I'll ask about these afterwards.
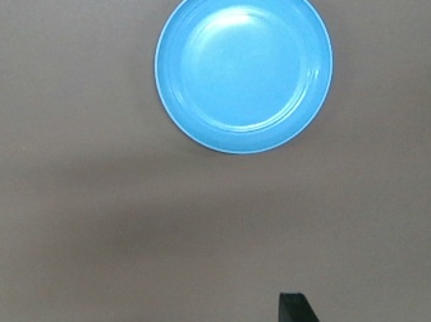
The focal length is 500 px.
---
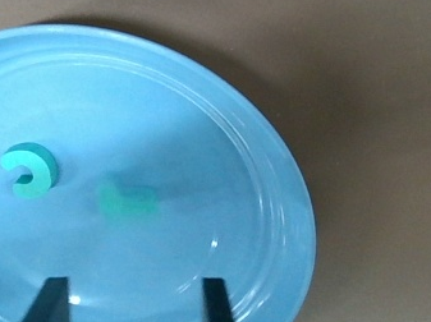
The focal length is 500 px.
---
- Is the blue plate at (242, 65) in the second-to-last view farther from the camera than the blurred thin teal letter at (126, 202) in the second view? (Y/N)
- Y
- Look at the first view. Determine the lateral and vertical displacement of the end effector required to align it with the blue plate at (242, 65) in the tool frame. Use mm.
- right by 97 mm / up by 85 mm
